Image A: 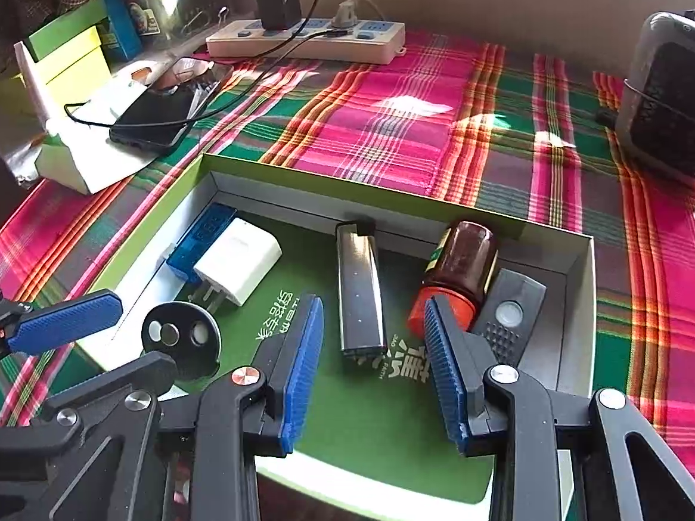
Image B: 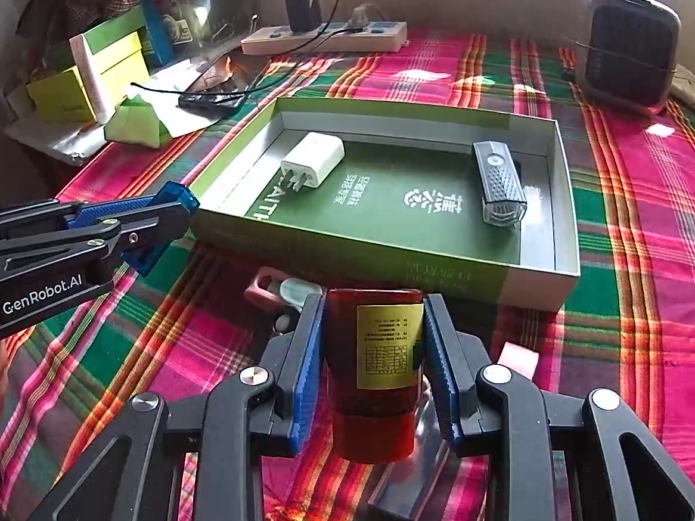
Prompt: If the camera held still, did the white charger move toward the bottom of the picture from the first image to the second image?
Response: no

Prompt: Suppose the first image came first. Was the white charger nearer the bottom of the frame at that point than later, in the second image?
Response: yes

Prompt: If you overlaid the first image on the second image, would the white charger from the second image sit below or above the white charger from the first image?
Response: above

